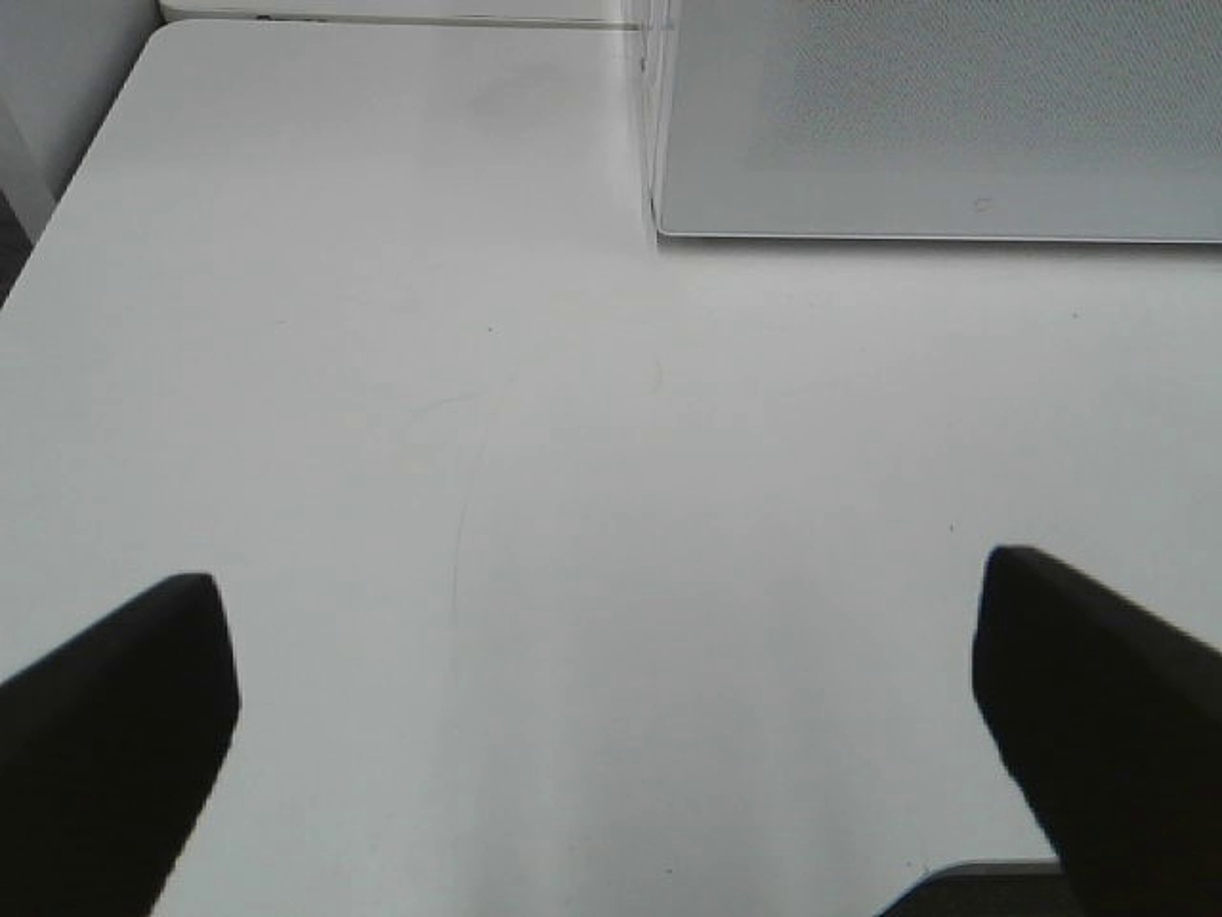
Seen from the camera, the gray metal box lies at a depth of 19 inches.
